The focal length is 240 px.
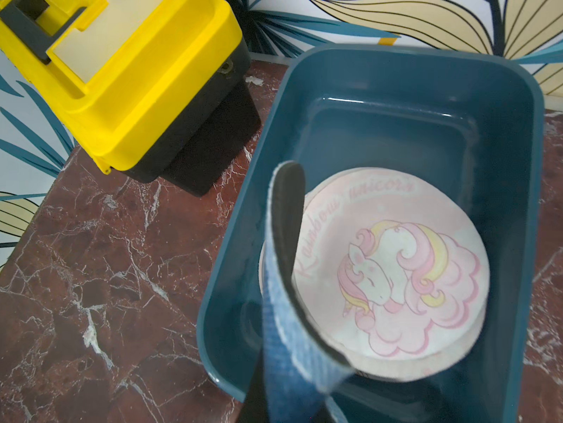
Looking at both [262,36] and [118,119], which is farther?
[262,36]

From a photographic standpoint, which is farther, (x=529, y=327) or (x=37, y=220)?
(x=37, y=220)

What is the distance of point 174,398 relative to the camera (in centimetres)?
28.1

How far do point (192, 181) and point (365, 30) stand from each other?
29.6cm

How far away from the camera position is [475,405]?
0.611ft

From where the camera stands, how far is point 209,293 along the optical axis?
0.23m

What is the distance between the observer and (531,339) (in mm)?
225

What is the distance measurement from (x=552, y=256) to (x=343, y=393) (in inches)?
9.62

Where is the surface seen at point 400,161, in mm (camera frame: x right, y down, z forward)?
(145, -56, 289)

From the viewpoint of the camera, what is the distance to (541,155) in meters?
0.20

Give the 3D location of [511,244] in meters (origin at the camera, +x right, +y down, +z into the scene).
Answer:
(0.189, 0.025, 0.195)

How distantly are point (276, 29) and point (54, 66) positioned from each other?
0.28 meters

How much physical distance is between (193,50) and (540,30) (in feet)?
1.17

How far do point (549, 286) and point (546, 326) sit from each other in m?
0.04

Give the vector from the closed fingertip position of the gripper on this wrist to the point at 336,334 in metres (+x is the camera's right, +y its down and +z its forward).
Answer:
(0.053, 0.063, 0.139)

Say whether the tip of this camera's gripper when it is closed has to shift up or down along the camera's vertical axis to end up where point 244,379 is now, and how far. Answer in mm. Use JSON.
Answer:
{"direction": "down", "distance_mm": 90}

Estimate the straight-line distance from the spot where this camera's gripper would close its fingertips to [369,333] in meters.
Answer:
0.17

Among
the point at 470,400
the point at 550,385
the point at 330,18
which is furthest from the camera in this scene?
the point at 330,18

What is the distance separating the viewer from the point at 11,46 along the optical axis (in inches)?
9.00

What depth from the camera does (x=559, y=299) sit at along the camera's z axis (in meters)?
0.23

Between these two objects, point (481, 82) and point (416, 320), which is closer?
point (416, 320)

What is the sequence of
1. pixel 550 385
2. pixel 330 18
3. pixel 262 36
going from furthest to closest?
pixel 262 36 → pixel 330 18 → pixel 550 385

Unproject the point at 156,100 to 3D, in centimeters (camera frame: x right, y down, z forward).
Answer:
(-10.6, -8.7, 19.9)

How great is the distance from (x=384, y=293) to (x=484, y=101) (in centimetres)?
21.8

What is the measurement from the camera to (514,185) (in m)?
0.21

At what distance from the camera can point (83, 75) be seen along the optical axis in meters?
0.19

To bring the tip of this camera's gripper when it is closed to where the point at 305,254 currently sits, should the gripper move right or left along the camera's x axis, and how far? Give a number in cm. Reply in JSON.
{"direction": "right", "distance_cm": 2.5}
